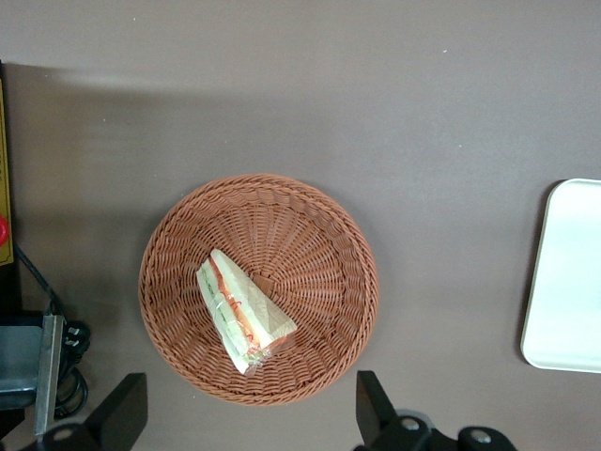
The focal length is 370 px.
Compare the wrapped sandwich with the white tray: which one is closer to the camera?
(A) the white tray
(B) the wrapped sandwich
B
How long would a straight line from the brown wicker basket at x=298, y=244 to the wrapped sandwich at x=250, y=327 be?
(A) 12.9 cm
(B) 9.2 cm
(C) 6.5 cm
A
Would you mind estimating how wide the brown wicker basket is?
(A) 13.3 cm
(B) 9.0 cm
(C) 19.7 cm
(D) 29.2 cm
D
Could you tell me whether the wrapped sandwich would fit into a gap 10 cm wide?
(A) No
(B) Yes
B
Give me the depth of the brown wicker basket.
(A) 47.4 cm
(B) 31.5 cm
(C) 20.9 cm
A
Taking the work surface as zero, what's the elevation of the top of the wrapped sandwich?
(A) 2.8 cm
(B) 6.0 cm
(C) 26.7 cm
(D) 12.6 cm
D
